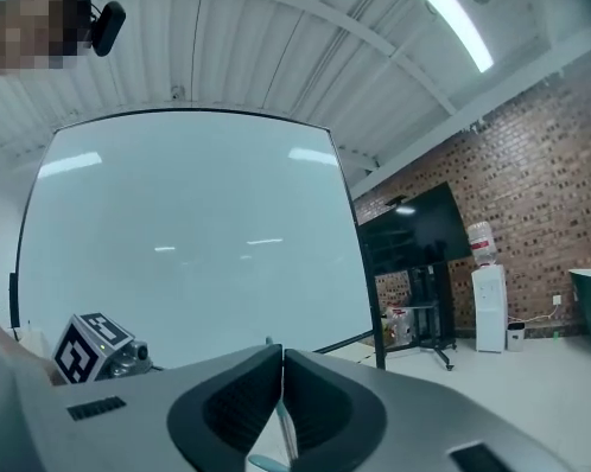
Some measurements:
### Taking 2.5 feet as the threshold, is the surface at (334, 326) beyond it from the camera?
Nope.

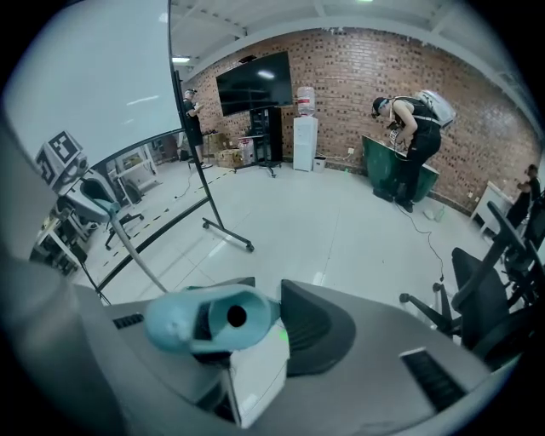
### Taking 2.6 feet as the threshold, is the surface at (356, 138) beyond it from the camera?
Yep.

